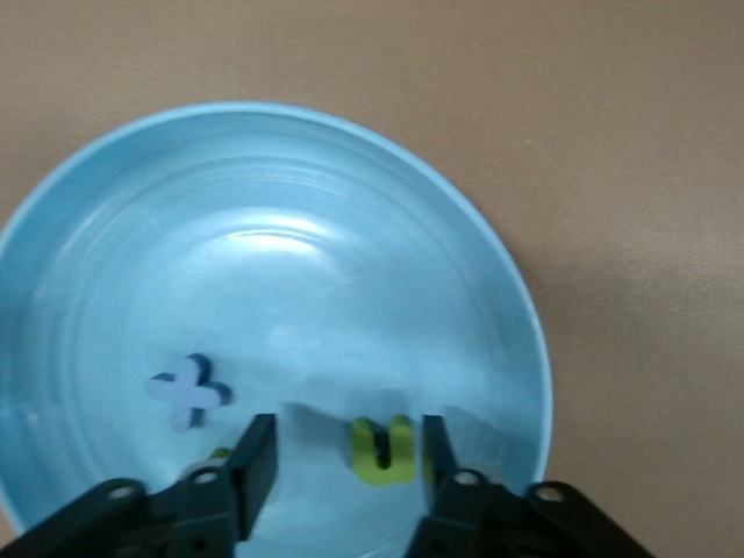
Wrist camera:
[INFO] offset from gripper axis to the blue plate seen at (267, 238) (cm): 2.9 left, 7.8 up
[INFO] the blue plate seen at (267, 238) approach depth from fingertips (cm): 0.7
